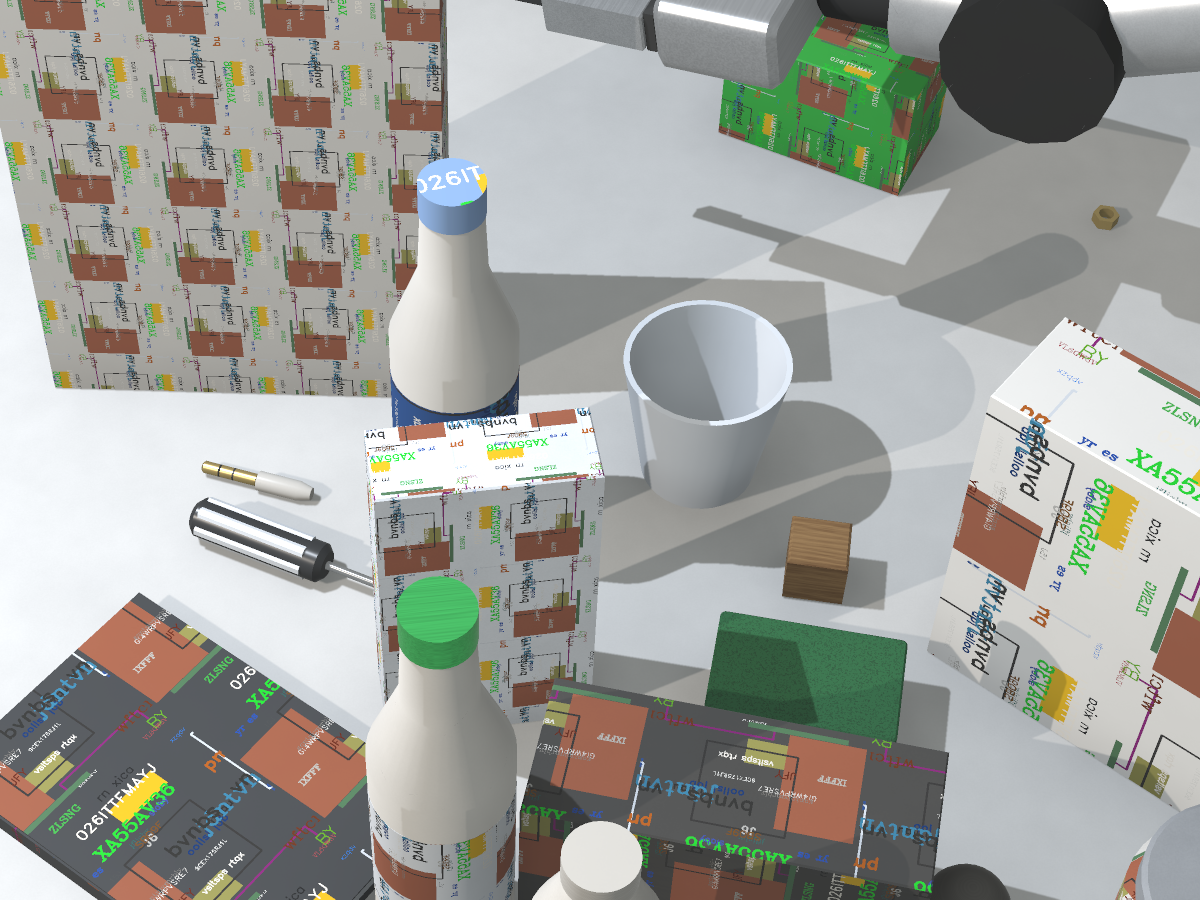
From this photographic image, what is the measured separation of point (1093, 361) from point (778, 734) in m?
0.210

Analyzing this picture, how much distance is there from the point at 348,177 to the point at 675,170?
0.292 metres

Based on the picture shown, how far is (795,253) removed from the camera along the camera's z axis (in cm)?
130.4

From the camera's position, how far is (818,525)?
1.141m

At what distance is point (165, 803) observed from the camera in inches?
41.19

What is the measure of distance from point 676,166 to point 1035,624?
0.404 m

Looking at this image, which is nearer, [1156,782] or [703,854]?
[703,854]

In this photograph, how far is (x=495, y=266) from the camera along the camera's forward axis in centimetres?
128.8

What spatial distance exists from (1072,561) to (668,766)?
201mm

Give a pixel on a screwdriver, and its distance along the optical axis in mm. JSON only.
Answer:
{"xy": [266, 541], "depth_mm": 1134}

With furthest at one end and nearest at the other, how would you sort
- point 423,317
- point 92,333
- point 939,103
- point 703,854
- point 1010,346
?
point 939,103 → point 1010,346 → point 92,333 → point 423,317 → point 703,854

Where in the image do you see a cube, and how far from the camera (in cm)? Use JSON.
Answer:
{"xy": [817, 560], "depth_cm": 112.7}

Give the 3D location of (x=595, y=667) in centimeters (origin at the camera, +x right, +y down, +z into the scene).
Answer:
(-0.2, 10.4, 111.7)

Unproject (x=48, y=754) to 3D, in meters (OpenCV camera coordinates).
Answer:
(-0.251, 0.138, 1.060)

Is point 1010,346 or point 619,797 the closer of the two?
point 619,797

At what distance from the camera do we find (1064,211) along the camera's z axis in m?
1.334

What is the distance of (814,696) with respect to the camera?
1071mm

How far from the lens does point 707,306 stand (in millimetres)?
1167

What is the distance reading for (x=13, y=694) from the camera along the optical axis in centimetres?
109.5
